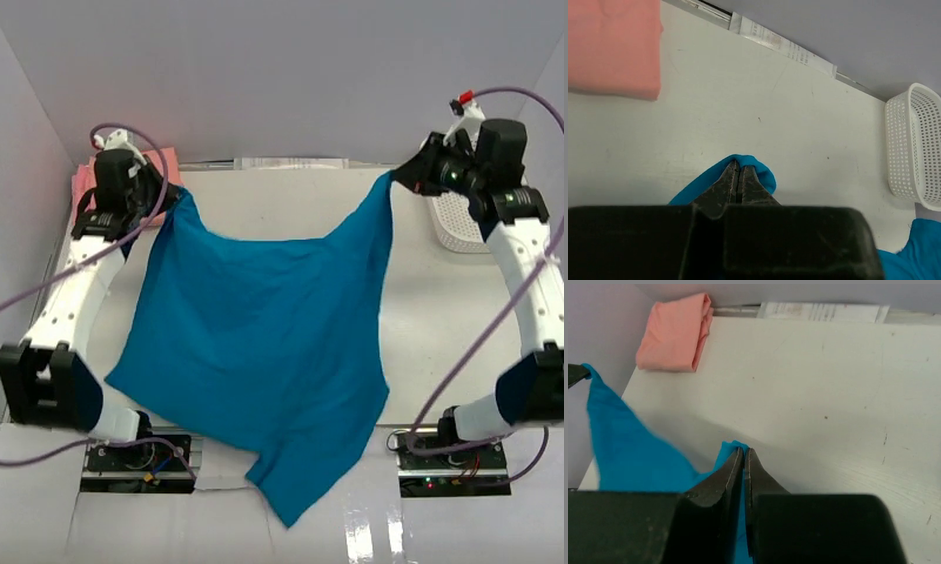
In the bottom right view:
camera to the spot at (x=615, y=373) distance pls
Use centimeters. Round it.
around 82 cm

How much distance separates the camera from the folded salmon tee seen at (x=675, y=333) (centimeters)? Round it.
around 70 cm

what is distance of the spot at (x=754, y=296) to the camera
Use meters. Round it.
around 0.62 m

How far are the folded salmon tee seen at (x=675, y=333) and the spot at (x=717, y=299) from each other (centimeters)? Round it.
around 16 cm

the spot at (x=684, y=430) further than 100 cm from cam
no

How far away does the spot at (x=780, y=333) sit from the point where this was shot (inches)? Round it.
around 22 in

